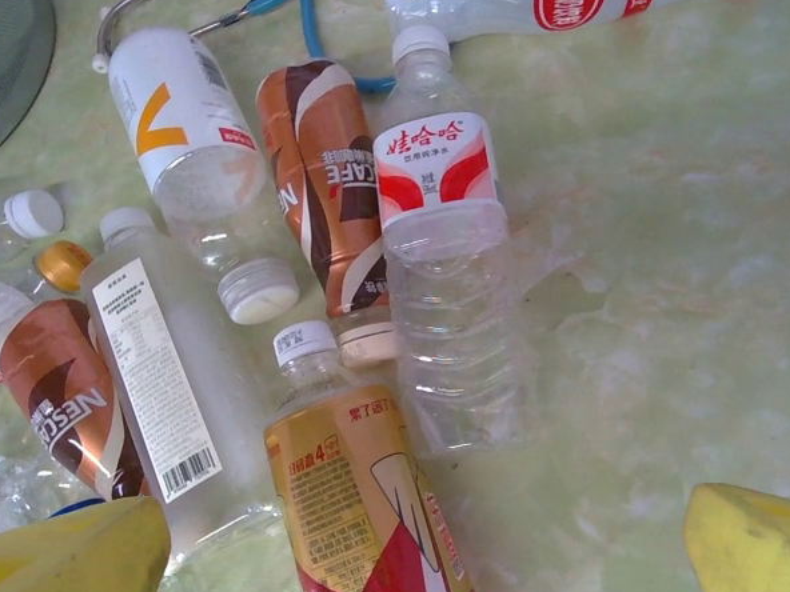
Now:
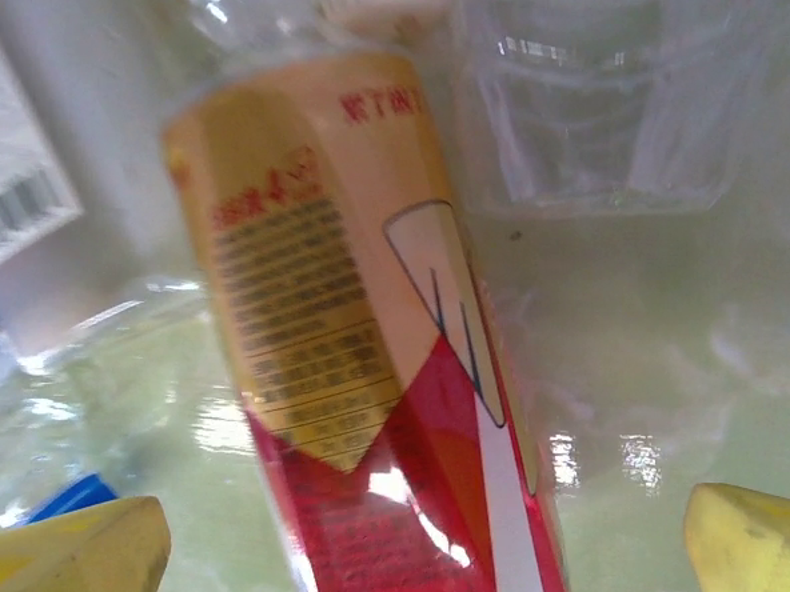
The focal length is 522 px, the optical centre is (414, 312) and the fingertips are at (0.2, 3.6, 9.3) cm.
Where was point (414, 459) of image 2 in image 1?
[388, 590]
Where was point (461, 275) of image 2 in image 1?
[411, 490]
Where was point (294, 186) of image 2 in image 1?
[328, 451]
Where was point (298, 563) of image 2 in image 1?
out of view
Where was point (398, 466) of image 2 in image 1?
out of view
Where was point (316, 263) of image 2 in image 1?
[339, 487]
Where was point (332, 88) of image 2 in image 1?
[345, 406]
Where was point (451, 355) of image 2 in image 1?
[406, 531]
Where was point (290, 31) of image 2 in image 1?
[327, 376]
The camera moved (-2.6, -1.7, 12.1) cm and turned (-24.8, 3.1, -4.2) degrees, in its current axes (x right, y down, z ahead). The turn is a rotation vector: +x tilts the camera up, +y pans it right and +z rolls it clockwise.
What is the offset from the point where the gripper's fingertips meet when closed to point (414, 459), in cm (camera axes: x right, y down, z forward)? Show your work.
Same point in image 1: (388, 590)
Lens distortion: small
Corrected for the turn = (388, 590) rotated by (24.8, -3.1, 4.2) degrees = (354, 339)
Shift in y = 339 - 459 = -120 px
Pixels from centre = 339 - 312 = 27 px
Depth = (focal length * move down - pixels from centre * move ahead) / shift = (522 * (-1.7) - 27 * 12.1) / (-120) = (-887.4 - 326.7) / (-120) = -1214.1 / (-120) = 10.1 cm
Right of the camera = (x - centre x) * depth / focal length = (414 - 414) * 10.1 / 522 = 0.0 cm
Down from the camera = (y - centre y) * depth / focal length = (459 - 312) * 10.1 / 522 = 2.8 cm
Offset = (right, down, depth) - fingertips = (0.0, 2.8, 10.1) - (0.2, 3.6, 9.3) = (-0.2, -0.8, 0.8) cm
Between the fingers? maybe
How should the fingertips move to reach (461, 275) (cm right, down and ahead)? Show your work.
Same point in image 1: (411, 490)
Lens distortion: small
Corrected for the turn = (411, 490) rotated by (24.8, -3.1, 4.2) degrees = (379, 256)
Shift in x = 379 - 461 = -82 px
Pixels from centre = 379 - 414 = -35 px
Depth = (focal length * move right - pixels from centre * move ahead) / shift = (522 * (-2.6) - (-35) * 12.1) / (-82) = (-1357.2 - (-423.5)) / (-82) = -933.7 / (-82) = 11.4 cm
Right of the camera = (x - centre x) * depth / focal length = (461 - 414) * 11.4 / 522 = 1.0 cm
Down from the camera = (y - centre y) * depth / focal length = (275 - 312) * 11.4 / 522 = -0.8 cm
Offset = (right, down, depth) - fingertips = (1.0, -0.8, 11.4) - (0.2, 3.6, 9.3) = (0.8, -4.4, 2.1) cm
Between the fingers? no
